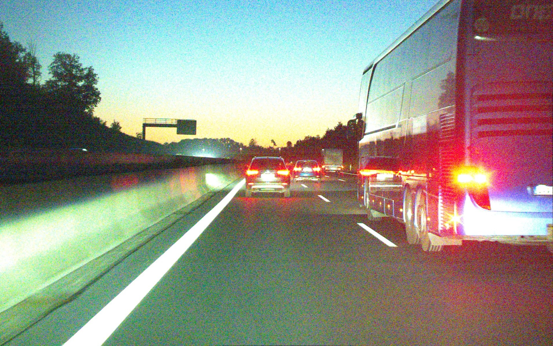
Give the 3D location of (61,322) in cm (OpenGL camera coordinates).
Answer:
(-191, -136, -882)

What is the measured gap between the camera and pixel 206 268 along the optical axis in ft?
43.3

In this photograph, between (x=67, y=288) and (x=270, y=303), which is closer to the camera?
(x=270, y=303)

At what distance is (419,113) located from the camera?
56.0ft

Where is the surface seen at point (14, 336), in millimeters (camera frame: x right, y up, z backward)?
(-2206, -1407, -8366)

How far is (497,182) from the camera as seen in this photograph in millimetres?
11648

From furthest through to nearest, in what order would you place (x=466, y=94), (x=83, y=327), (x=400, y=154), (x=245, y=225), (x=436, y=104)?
1. (x=245, y=225)
2. (x=400, y=154)
3. (x=436, y=104)
4. (x=466, y=94)
5. (x=83, y=327)

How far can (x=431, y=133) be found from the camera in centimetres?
1604

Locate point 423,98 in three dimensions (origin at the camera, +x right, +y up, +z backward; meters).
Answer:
(2.52, 1.19, -16.70)

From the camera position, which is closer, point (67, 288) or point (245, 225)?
point (67, 288)

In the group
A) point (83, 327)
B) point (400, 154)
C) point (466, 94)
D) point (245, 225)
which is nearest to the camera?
point (83, 327)

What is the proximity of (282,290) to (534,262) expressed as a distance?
4.97 m

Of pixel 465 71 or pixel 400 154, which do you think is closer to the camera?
pixel 465 71

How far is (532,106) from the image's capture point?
11.8 m

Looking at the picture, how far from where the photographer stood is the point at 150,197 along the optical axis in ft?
72.2

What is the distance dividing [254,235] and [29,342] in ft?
35.9

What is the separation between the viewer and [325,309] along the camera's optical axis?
32.2 ft

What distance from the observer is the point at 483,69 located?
39.2 feet

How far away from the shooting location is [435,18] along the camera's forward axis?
16.1 m

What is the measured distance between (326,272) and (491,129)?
113 inches

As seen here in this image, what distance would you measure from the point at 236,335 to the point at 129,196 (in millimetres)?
10910

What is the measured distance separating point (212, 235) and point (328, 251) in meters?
3.48

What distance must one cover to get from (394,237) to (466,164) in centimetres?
572
